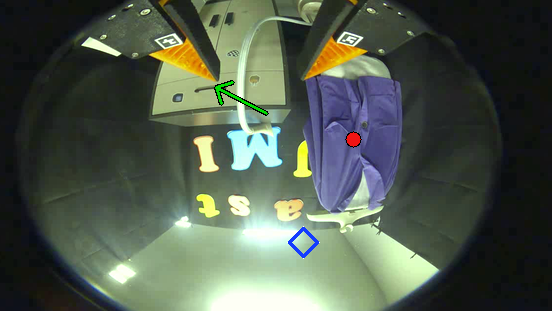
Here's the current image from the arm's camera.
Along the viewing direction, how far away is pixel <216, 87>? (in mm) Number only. 442
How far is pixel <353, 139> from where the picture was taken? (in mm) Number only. 489
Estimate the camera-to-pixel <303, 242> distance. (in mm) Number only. 2818
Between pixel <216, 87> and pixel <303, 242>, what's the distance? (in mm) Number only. 3388
